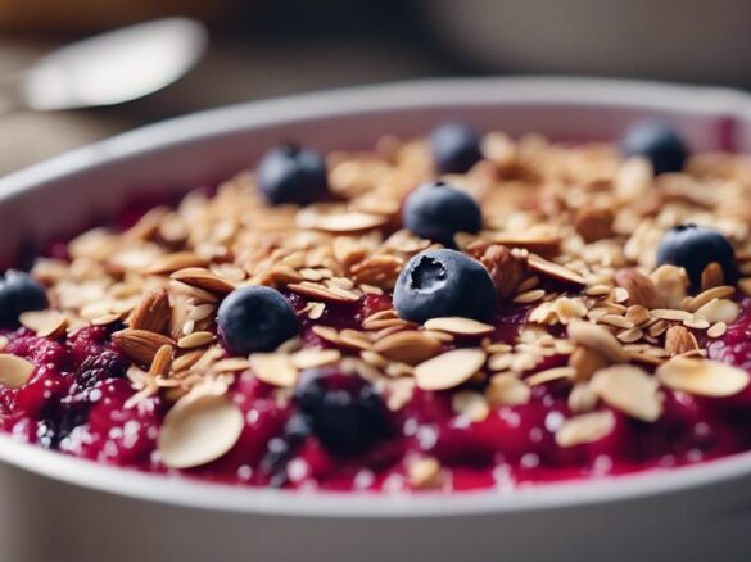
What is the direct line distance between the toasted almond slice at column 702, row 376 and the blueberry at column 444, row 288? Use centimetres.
4.2 centimetres

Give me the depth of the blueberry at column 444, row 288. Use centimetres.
26.4 centimetres

